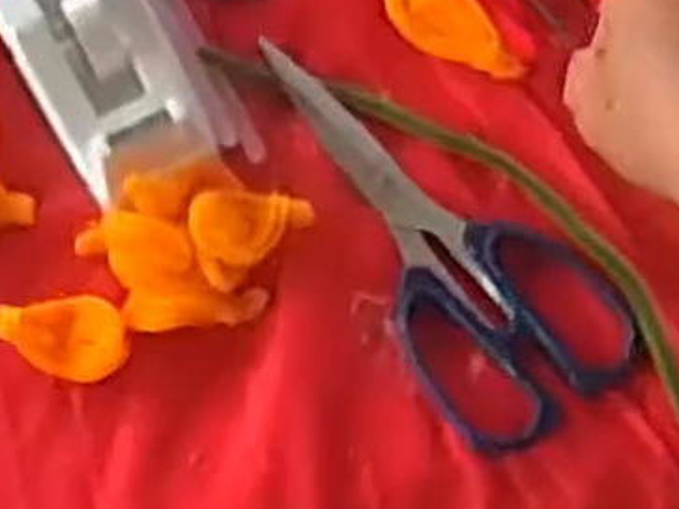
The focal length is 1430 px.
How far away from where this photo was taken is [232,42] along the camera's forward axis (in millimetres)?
537

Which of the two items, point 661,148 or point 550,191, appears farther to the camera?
point 550,191

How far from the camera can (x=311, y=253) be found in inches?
19.99

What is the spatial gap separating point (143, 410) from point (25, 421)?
4.1 centimetres

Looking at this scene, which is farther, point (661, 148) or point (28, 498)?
point (28, 498)

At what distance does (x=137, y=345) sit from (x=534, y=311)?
0.139 m

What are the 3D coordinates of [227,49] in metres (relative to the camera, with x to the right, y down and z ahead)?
(-0.042, -0.077, 0.536)

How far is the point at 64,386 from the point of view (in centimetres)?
49.8

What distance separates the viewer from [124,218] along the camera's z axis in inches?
19.66

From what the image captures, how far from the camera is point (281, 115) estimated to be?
1.732 feet

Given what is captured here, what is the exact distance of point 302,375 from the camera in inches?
19.47

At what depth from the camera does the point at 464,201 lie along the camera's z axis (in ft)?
1.698

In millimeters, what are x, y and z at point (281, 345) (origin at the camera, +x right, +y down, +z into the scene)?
(-20, 31, 498)

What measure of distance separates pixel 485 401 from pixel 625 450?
1.94 inches

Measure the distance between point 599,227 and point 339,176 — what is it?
0.311 feet

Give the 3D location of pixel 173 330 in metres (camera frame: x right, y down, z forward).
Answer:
(-0.059, 0.027, 0.501)

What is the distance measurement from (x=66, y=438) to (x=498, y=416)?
14.9 cm

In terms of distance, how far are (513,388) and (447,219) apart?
0.065 meters

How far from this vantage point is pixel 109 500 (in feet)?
1.590

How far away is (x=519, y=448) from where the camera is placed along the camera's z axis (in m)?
0.490
